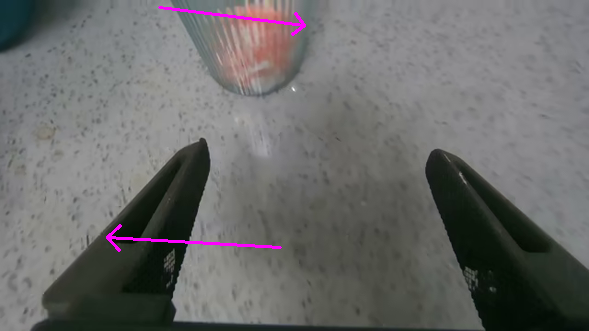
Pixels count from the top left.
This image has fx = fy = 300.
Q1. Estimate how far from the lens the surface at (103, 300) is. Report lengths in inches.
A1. Approx. 2.4 in

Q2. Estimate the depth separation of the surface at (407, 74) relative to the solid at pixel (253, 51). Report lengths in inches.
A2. Approx. 2.0 in

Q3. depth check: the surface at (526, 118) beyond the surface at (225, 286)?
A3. Yes

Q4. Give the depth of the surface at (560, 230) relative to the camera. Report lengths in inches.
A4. Approx. 7.4 in

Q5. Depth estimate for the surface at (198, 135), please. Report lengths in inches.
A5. Approx. 7.9 in

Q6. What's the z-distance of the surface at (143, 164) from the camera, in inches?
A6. Approx. 7.6 in

